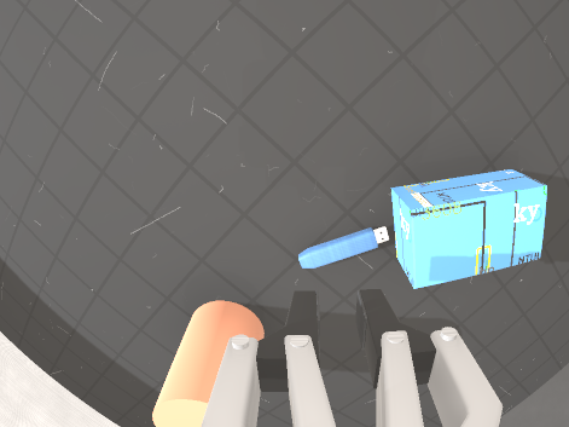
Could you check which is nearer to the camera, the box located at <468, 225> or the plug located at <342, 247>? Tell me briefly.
That would be the box.
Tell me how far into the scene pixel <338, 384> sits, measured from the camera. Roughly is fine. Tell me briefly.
Close to 9 inches.
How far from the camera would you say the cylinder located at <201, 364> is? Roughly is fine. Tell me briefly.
6 inches, roughly.
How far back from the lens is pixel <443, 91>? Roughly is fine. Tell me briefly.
Somewhere near 6 inches.
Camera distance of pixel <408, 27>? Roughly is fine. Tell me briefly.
The depth is 6 inches.
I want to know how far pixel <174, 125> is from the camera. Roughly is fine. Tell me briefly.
Pixel <174, 125> sits about 6 inches away.
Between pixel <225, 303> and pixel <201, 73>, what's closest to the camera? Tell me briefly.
Going with pixel <201, 73>.
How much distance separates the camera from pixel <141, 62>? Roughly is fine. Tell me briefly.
Estimated at 6 inches.
